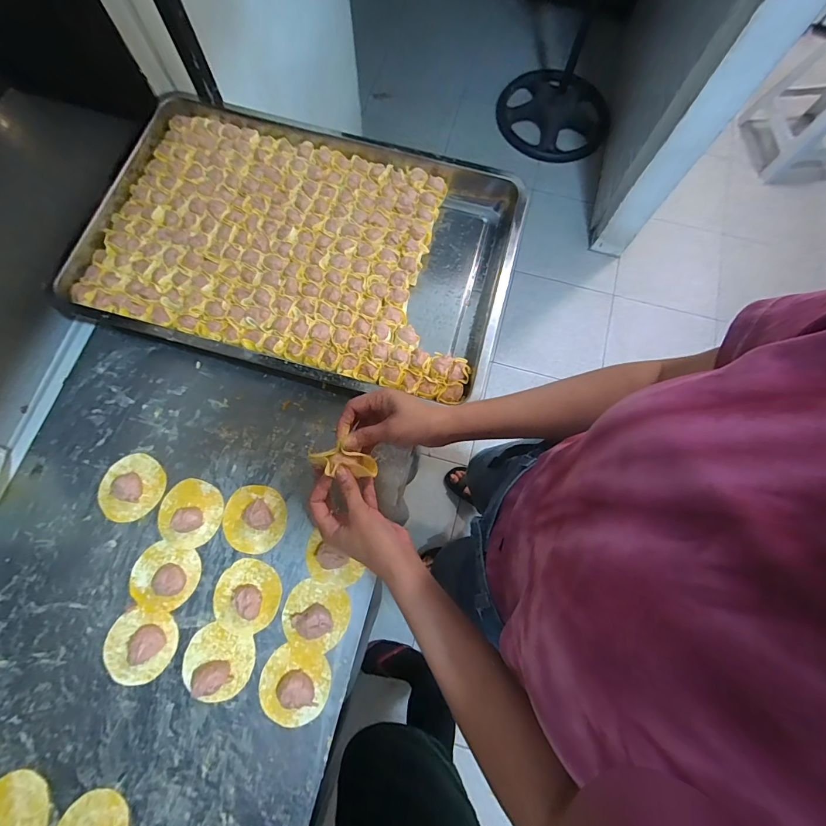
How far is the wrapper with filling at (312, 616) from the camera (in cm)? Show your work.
Edge pixels: (328, 584), (306, 647)
Real span ≈ 7.9 cm
Span in pixels = √((328 - 306)² + (647 - 584)²) = 67 px
Focal length ≈ 390 px
Depth = focal length × real span / span in pixels = 390 × 7.9 / 67 = 46.0 cm
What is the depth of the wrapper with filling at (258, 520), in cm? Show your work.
Edge pixels: (254, 485), (254, 555)
Real span ≈ 8.8 cm
Span in pixels = 555 - 485 = 70 px
Depth = focal length × real span / span in pixels = 390 × 8.8 / 70 = 49.0 cm
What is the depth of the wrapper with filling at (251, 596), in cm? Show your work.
Edge pixels: (247, 557), (247, 634)
Real span ≈ 9.0 cm
Span in pixels = 634 - 557 = 77 px
Depth = focal length × real span / span in pixels = 390 × 9.0 / 77 = 45.6 cm
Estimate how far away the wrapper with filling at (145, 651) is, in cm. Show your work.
Edge pixels: (138, 607), (138, 686)
Real span ≈ 9.0 cm
Span in pixels = 686 - 607 = 79 px
Depth = focal length × real span / span in pixels = 390 × 9.0 / 79 = 44.4 cm
